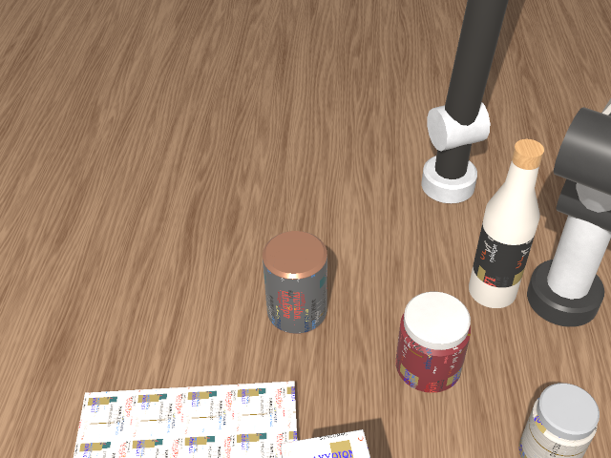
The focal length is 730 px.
### How far off is the jar @ (x=560, y=424) from whoever took this picture? Use a full sentence.
The depth at the jar @ (x=560, y=424) is 27.0 inches.

### i need the depth for the can @ (x=296, y=281)
Use a full sentence.
The estimated depth of the can @ (x=296, y=281) from the camera is 31.8 inches.

### What is the distance between the camera and the bottle @ (x=508, y=231)? Use a full sentence.
From where the picture was taken, the bottle @ (x=508, y=231) is about 31.8 inches away.

